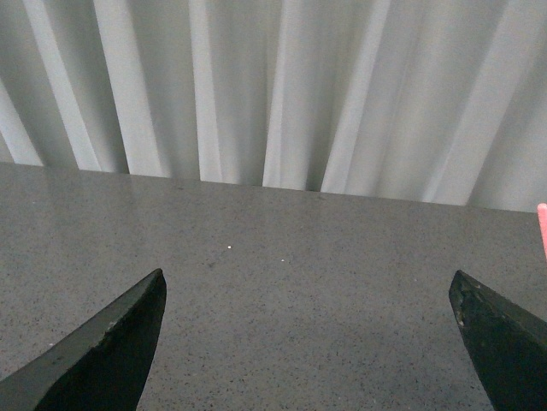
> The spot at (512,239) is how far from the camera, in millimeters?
Maybe 572 mm.
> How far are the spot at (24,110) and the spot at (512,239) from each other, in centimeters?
Best guess: 95.2 cm.
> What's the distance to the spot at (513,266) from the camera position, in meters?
0.512 m.
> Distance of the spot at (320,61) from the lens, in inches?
About 21.7 in from the camera.
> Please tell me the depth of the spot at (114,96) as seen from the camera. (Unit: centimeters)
Depth: 61.7 cm.
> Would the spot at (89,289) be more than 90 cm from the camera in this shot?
No
